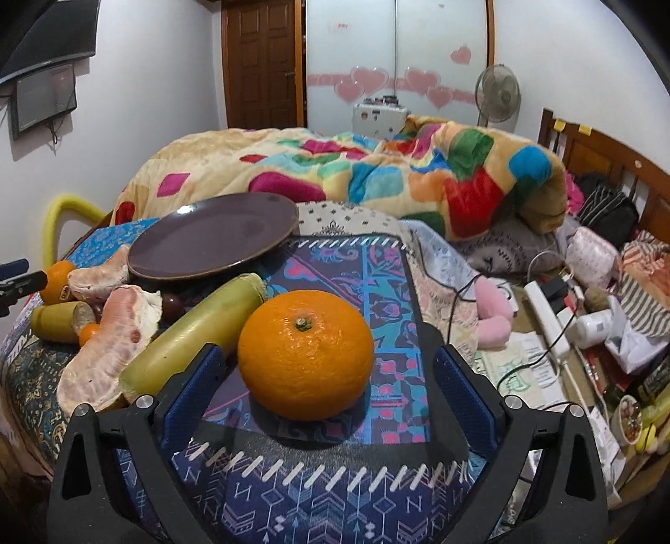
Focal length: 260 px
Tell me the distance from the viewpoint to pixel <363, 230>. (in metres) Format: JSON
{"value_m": 0.267}

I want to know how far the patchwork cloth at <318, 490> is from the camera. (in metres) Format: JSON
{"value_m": 0.089}

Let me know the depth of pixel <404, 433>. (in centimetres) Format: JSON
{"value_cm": 11.1}

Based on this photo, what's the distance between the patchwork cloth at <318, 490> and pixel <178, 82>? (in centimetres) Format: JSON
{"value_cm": 249.6}

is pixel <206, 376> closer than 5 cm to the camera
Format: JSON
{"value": false}

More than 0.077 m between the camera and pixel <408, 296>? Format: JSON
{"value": true}

